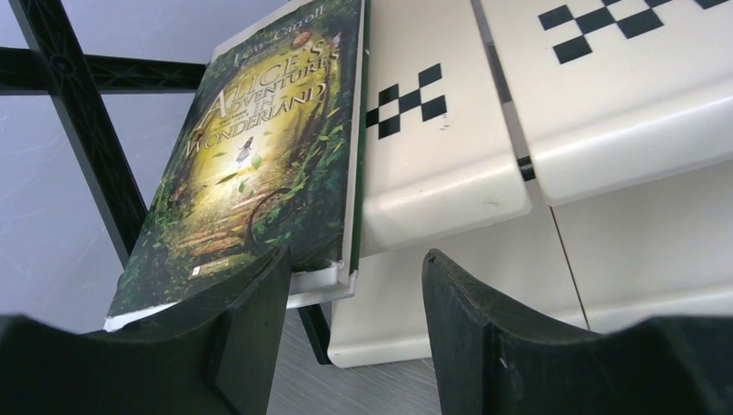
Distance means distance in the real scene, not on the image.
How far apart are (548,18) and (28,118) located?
0.453 meters

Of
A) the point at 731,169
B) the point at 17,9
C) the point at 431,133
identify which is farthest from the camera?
the point at 731,169

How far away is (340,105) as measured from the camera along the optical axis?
0.194m

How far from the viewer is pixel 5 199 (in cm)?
36.7

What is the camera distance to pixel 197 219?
8.09 inches

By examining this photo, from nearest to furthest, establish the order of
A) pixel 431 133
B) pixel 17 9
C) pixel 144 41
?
pixel 431 133 → pixel 17 9 → pixel 144 41

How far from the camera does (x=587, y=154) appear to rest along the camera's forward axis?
0.453ft

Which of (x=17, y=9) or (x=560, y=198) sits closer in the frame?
(x=560, y=198)

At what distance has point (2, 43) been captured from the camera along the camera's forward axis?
0.350m

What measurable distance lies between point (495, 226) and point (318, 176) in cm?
24.3

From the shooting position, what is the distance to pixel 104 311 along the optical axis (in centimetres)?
44.6

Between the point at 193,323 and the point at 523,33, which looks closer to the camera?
the point at 193,323

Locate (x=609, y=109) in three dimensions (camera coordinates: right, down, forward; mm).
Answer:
(87, -35, 140)

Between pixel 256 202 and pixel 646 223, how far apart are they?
0.965 feet

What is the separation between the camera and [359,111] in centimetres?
19.4

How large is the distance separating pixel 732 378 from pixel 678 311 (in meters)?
0.310

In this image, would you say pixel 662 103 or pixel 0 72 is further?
pixel 0 72

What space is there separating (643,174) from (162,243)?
0.733 feet

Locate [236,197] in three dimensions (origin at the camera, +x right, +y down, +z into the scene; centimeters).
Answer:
(-6.5, -0.5, 19.7)

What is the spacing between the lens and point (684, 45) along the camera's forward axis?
0.139 metres

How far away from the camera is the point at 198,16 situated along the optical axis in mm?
489

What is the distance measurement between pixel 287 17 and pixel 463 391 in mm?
283

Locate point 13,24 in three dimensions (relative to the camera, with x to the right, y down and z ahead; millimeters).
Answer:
(-325, -169, 355)
